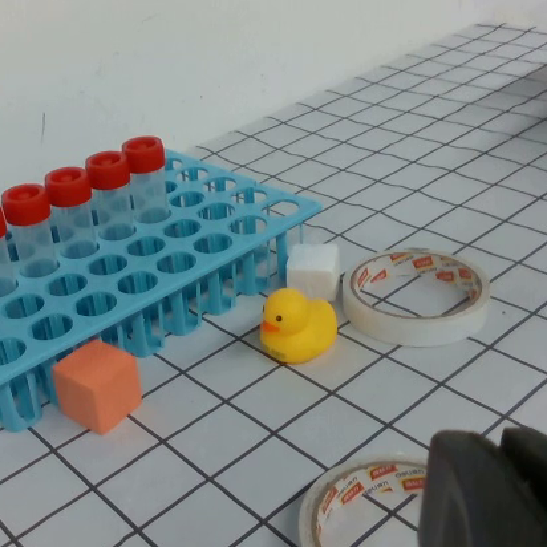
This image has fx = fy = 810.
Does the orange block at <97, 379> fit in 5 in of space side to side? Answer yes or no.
Yes
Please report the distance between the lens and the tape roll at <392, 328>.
19 in
